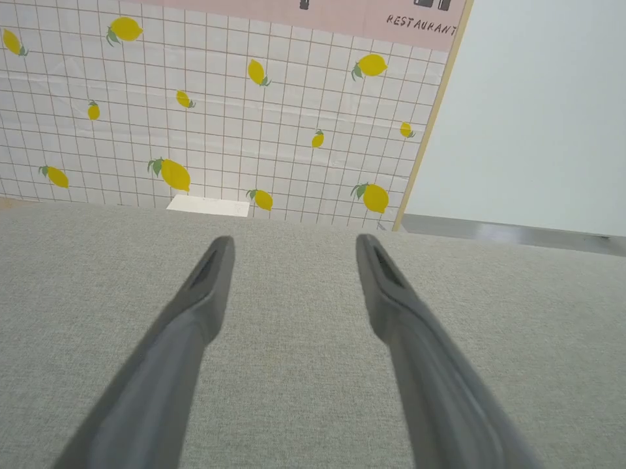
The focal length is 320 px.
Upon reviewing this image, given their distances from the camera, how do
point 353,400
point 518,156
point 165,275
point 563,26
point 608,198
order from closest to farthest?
point 353,400 → point 165,275 → point 563,26 → point 518,156 → point 608,198

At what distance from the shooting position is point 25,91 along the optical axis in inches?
27.71

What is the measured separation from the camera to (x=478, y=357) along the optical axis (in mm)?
281

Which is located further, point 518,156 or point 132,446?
point 518,156

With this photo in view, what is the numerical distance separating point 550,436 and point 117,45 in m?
0.974

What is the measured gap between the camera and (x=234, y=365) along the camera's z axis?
8.93 inches

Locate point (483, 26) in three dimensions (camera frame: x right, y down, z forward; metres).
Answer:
(0.490, -0.601, 0.923)

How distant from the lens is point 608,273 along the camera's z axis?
476 mm

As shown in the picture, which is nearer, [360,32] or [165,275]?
[165,275]

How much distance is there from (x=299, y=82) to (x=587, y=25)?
0.897 meters

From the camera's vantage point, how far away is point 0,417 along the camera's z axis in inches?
6.48

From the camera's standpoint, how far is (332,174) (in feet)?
3.031

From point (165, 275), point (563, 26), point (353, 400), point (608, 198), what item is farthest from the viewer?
point (608, 198)

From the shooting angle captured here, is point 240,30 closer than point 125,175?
Yes

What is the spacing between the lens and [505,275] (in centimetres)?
40.8

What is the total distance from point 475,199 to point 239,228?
3.546ft

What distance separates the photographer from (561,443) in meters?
0.228

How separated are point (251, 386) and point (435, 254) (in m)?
0.304

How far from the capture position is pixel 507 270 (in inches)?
16.63

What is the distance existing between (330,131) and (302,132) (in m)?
0.076

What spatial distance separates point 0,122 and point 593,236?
83.35 inches

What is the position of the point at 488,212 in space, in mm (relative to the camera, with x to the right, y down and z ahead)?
(659, -85, 1261)

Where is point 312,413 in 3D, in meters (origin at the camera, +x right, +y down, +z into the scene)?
(-0.001, 0.116, 0.210)
